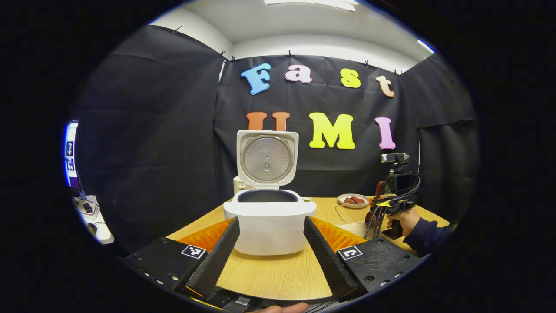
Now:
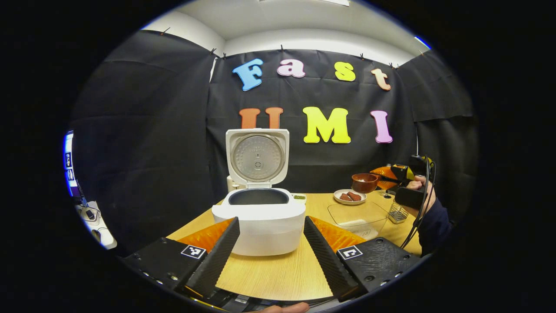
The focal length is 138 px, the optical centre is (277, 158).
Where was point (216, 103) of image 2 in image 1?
[224, 105]
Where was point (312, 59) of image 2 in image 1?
[319, 65]
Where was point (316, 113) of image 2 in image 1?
[322, 119]
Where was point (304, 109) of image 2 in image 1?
[310, 115]
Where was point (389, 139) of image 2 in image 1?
[392, 145]
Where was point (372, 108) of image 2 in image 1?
[376, 114]
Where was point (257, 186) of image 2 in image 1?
[265, 187]
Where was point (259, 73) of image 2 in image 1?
[267, 77]
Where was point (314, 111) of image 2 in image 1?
[320, 116]
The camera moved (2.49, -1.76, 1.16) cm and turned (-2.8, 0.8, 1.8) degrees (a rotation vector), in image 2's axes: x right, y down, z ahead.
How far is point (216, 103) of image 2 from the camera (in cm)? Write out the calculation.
Match in image 1: (224, 105)
Lens distortion: too large to triangulate
Estimated depth ≈ 87.4 cm
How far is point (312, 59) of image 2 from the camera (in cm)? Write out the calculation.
Match in image 1: (319, 65)
Lens distortion: too large to triangulate
Estimated depth ≈ 78.7 cm
